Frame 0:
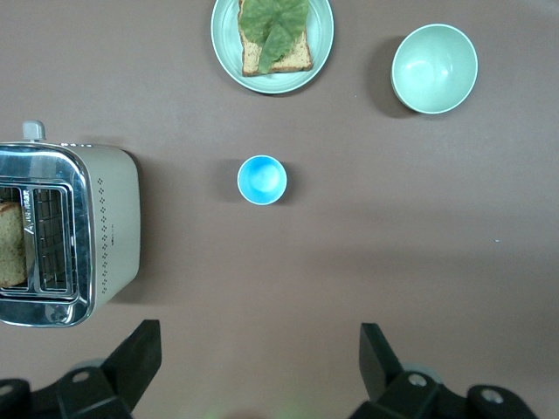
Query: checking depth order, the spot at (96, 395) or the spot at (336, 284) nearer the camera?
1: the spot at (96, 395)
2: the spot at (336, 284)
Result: 1: the spot at (96, 395)
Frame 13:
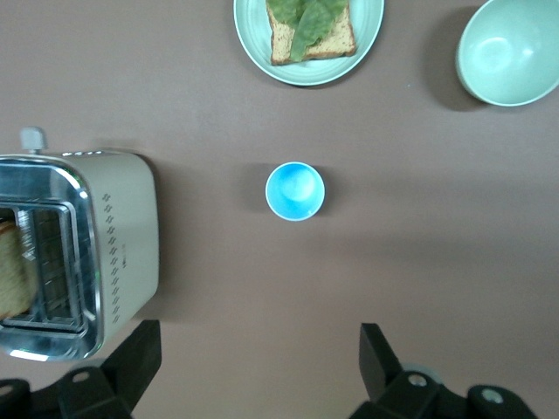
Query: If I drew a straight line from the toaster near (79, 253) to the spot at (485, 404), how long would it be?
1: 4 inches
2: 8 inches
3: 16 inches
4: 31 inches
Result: 3: 16 inches
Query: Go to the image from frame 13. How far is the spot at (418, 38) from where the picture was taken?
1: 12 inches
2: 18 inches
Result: 2: 18 inches
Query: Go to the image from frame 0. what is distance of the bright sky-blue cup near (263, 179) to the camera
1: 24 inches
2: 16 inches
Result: 1: 24 inches
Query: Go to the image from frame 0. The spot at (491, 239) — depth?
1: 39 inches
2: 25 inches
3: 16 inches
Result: 2: 25 inches
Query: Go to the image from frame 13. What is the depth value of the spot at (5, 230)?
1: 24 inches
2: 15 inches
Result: 2: 15 inches
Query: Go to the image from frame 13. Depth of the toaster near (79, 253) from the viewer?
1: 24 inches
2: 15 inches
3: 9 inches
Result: 2: 15 inches
